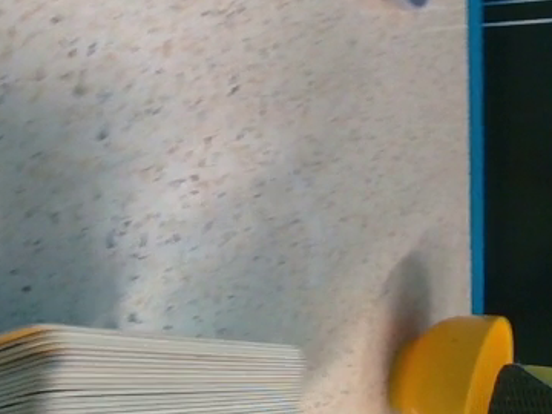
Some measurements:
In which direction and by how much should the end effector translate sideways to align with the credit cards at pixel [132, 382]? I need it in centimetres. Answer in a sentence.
To line the gripper up with the credit cards at pixel [132, 382], it needs to move 1.3 cm to the left.
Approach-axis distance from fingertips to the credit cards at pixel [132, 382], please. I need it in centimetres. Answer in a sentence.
The credit cards at pixel [132, 382] lies ahead of the gripper tips, along the gripper axis, by 1.7 cm.
